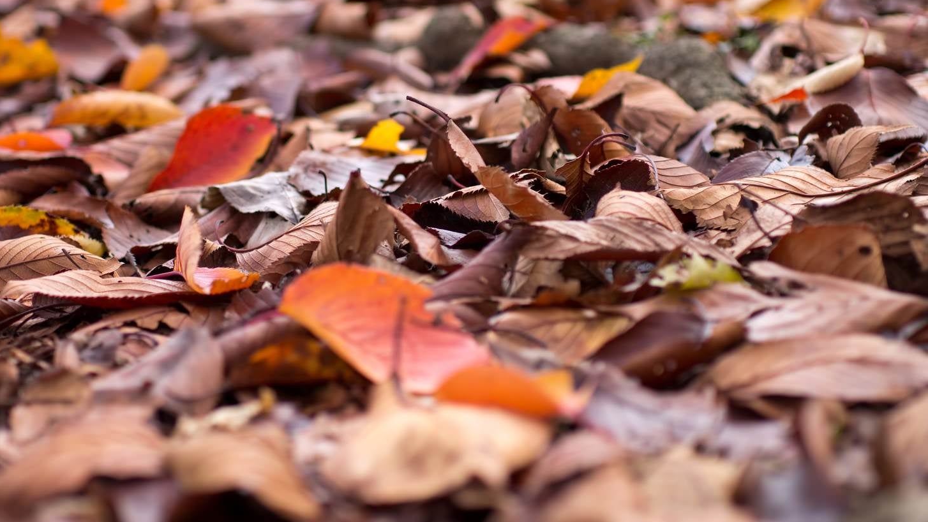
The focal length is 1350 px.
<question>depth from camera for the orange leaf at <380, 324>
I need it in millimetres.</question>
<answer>458mm</answer>
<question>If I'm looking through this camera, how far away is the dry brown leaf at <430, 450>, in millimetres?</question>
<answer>412mm</answer>
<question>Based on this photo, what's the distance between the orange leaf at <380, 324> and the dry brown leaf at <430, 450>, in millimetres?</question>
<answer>59mm</answer>
